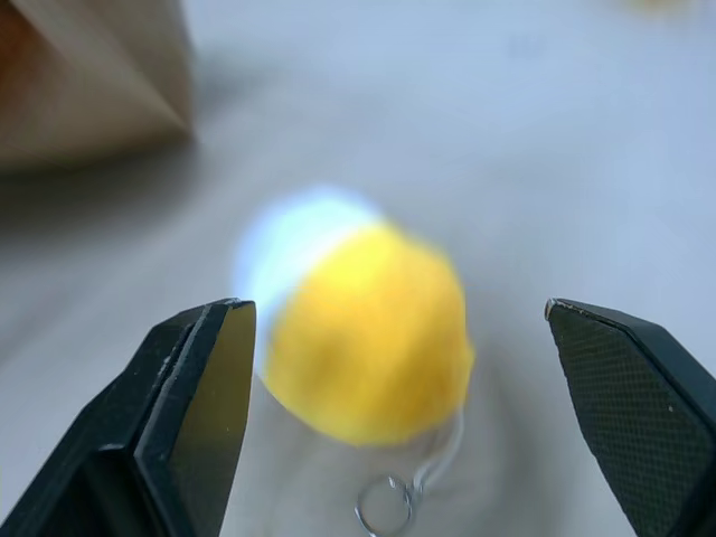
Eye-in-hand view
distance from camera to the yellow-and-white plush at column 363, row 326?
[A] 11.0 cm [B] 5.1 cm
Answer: A
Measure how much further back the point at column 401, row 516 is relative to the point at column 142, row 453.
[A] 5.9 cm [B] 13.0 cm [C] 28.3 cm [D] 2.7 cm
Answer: A
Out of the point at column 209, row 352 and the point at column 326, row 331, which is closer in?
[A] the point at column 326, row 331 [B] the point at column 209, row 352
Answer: B
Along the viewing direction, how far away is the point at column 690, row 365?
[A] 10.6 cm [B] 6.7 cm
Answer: B
